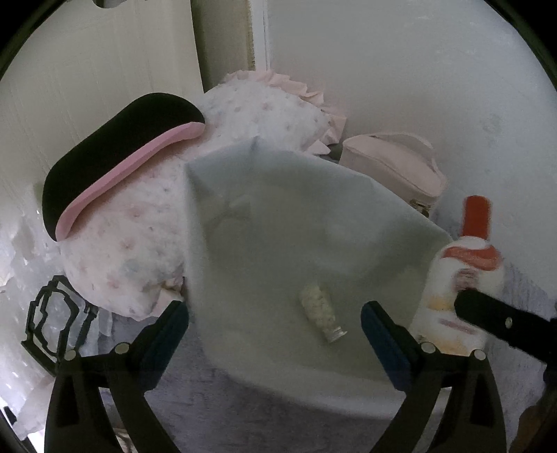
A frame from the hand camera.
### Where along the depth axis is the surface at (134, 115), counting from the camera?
roughly 273mm

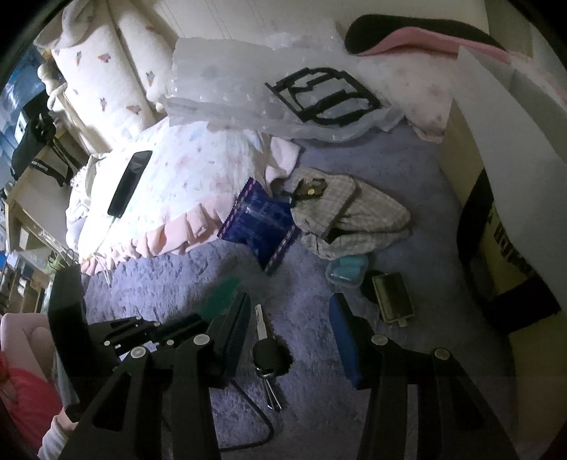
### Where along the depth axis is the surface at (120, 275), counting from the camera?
roughly 316mm

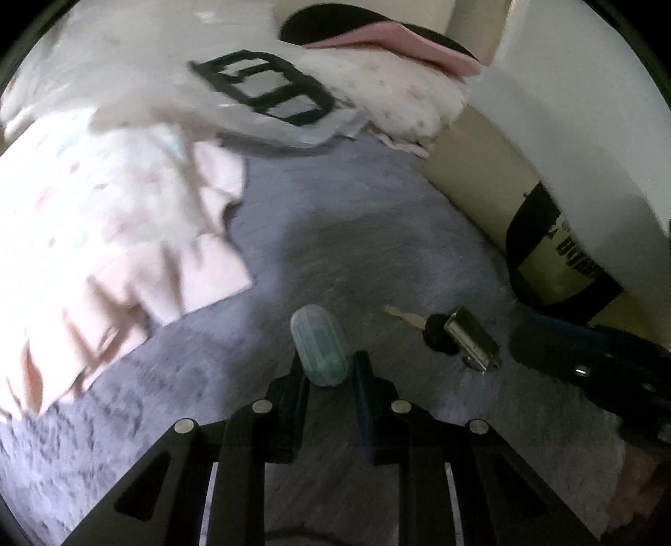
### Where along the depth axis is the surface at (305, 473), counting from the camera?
roughly 105mm

